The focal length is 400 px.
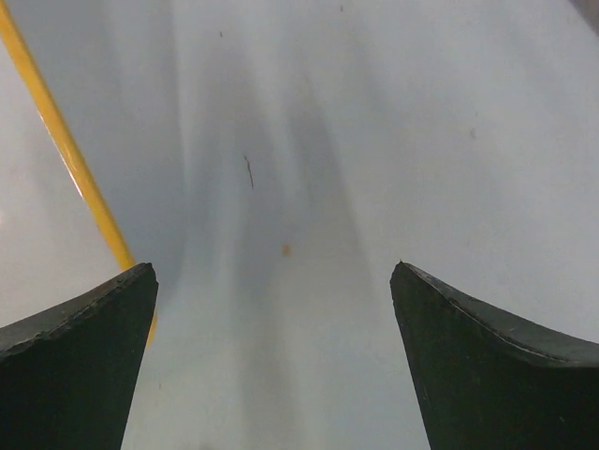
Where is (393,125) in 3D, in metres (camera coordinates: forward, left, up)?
(0.261, -0.060, 0.064)

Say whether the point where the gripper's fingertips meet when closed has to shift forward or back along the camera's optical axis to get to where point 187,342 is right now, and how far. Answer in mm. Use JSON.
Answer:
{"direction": "forward", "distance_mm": 62}

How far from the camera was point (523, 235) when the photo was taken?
22.3 centimetres

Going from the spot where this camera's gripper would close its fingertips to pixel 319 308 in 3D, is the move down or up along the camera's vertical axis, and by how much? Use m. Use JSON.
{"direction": "down", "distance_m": 0.027}

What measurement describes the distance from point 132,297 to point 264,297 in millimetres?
104

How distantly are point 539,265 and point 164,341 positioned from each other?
0.201 metres

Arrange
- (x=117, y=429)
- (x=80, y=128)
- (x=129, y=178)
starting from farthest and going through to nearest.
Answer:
1. (x=80, y=128)
2. (x=129, y=178)
3. (x=117, y=429)

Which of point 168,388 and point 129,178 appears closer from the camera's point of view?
point 168,388

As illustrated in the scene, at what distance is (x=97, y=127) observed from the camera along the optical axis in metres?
0.279

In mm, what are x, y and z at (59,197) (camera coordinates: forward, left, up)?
(249, 155, 18)

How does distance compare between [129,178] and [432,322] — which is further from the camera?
[129,178]

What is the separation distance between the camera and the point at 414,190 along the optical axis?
0.785 ft

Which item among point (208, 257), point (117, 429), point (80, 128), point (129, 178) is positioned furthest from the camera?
point (80, 128)

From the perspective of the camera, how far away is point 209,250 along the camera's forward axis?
0.764ft

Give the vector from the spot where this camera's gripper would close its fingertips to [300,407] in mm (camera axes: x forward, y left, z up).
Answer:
(44, -10, -70)

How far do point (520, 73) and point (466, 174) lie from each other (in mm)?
89

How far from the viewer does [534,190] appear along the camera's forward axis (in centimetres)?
23.4

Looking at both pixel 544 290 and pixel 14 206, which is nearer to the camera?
pixel 544 290

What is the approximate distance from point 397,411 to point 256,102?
206 mm

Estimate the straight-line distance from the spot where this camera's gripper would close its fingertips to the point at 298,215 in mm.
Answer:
93

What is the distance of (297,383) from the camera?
19.8 centimetres

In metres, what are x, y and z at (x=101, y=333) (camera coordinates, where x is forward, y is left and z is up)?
(0.100, 0.051, -0.028)

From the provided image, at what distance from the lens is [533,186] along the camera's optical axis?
0.235 meters

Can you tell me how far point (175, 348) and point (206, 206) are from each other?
0.278 ft

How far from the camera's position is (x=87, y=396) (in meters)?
0.092

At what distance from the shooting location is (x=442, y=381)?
10.6cm
